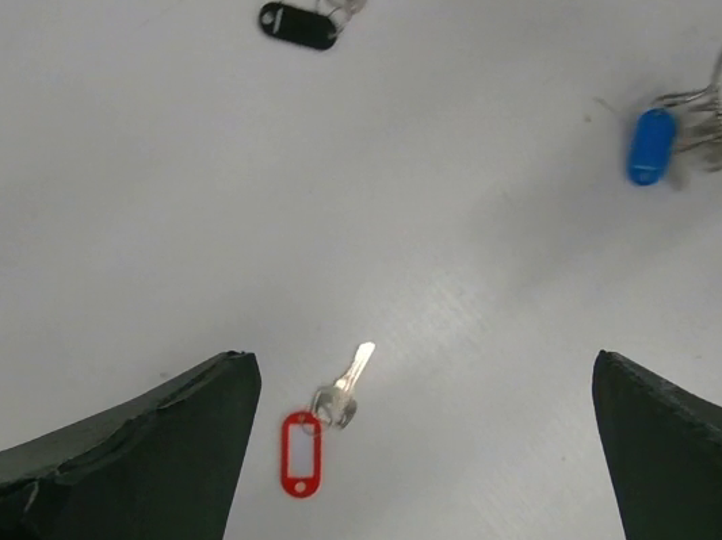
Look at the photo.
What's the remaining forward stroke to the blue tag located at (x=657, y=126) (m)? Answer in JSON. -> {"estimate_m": 0.242}
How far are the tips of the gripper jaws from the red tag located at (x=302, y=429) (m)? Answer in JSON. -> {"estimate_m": 0.208}
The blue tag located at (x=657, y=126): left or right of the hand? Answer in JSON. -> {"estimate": "right"}
